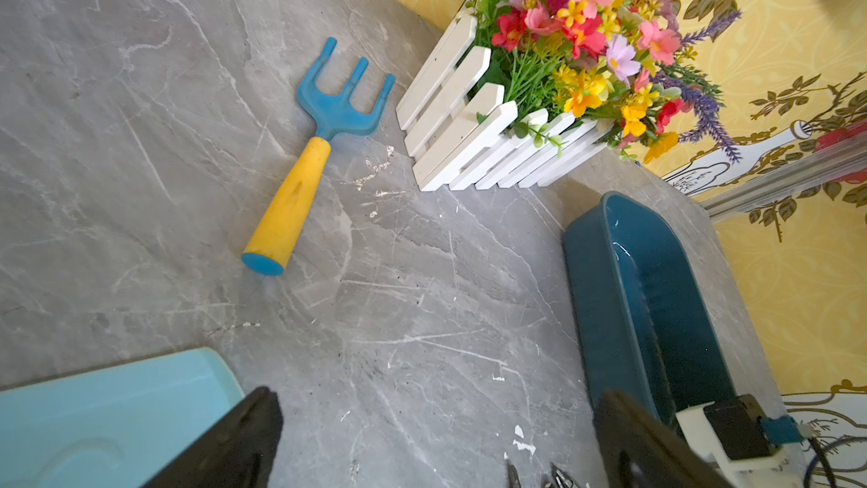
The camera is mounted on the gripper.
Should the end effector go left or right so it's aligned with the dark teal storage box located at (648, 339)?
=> Easy: right.
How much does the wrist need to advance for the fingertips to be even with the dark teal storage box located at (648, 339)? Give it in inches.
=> The dark teal storage box located at (648, 339) is 9.4 in ahead.
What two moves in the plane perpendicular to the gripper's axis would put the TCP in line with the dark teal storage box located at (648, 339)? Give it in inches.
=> Aligning the claw with the dark teal storage box located at (648, 339) in the gripper frame takes 10.3 in right and 8.7 in down.
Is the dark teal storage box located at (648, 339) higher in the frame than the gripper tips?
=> Yes.
